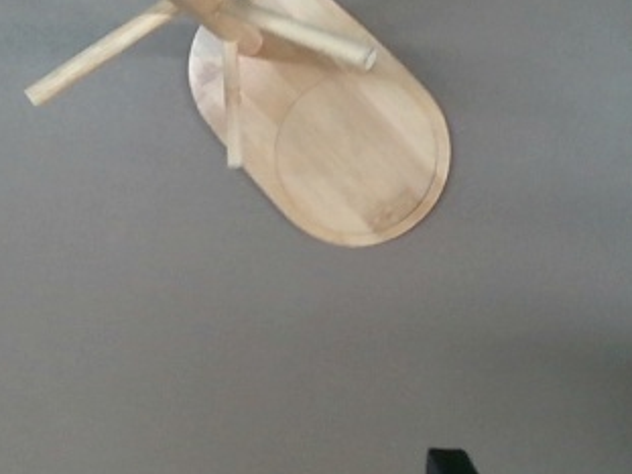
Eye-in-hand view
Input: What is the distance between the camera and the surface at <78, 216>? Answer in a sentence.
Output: I'd say 23.8 inches.
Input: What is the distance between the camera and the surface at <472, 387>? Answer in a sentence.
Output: I'd say 24.5 inches.
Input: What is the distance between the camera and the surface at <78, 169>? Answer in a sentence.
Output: I'd say 23.6 inches.
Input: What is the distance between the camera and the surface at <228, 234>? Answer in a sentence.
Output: I'd say 23.9 inches.
